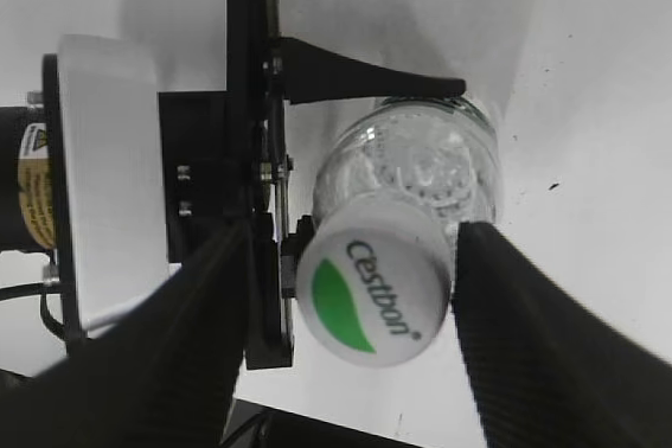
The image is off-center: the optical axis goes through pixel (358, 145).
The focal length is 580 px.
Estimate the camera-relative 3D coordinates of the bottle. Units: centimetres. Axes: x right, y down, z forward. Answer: (1.5, 0.8, 16.3)
